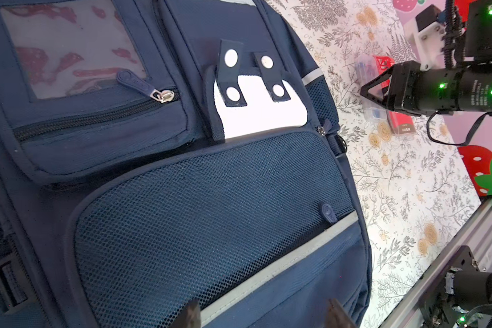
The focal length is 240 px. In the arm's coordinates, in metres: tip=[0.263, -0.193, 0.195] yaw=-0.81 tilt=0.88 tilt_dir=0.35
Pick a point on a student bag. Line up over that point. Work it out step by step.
Student bag: at (189, 207)
Where the gripper would land: (208, 290)
Gap right in the picture ≈ -0.018 m
Gap up in the picture ≈ 0.053 m
Picture right, in the arm's axes = (cos(yaw), sin(yaw)) = (cos(-0.81), sin(-0.81)) = (0.689, -0.724)
Picture up, in the arm's axes = (-sin(yaw), cos(yaw)) = (0.724, 0.689)
Move = gap right × picture right + gap up × picture up = -0.018 × (0.689, -0.724) + 0.053 × (0.724, 0.689) = (0.026, 0.050) m
Target = tip + move = (0.263, -0.193) + (0.026, 0.050) = (0.289, -0.143) m
Length of the move = √(0.026² + 0.050²) = 0.056 m
Lined up before moving (within 0.02 m)? 0.056 ≥ 0.02, so no
